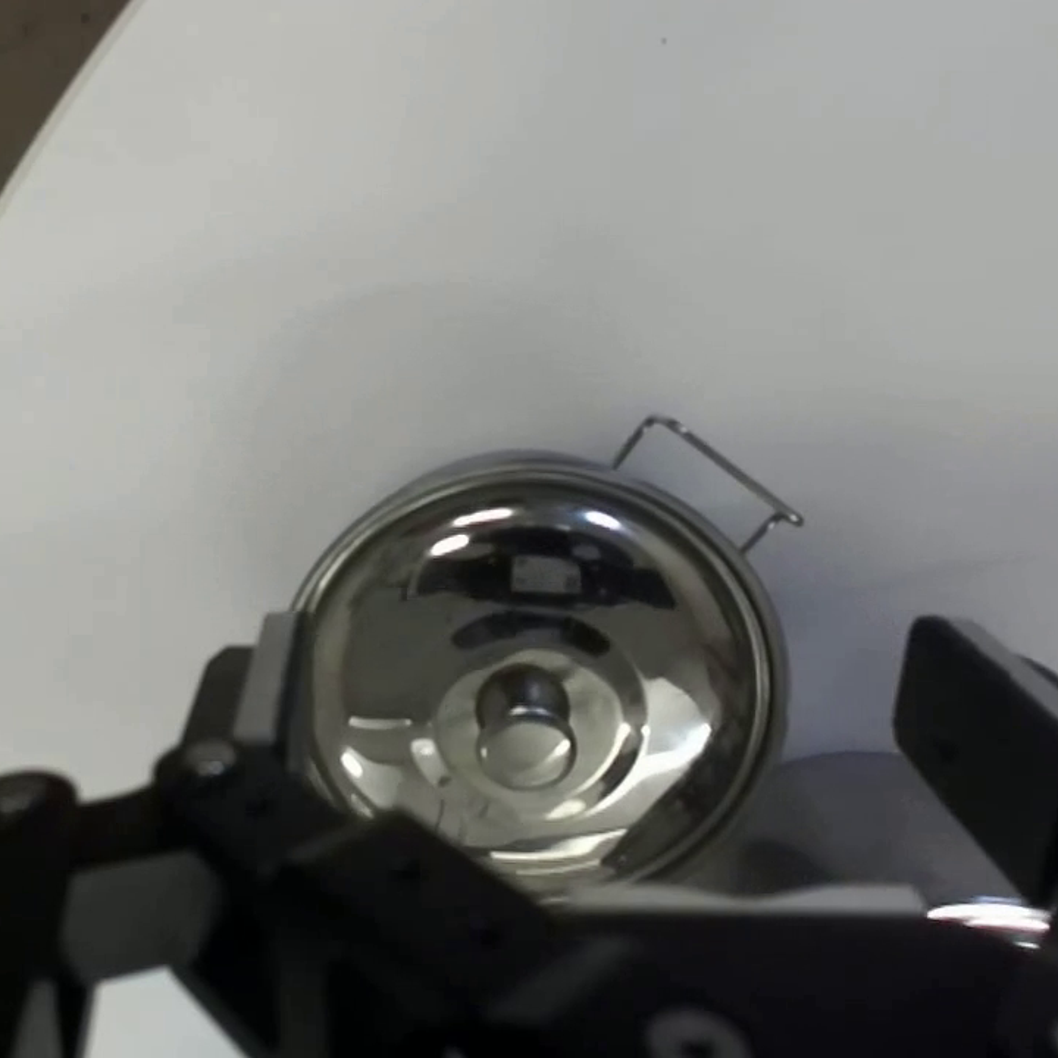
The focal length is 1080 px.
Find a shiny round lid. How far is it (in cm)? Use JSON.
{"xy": [545, 681], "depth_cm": 20.7}
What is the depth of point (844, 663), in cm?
24.7
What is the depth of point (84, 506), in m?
0.258
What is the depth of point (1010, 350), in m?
0.225
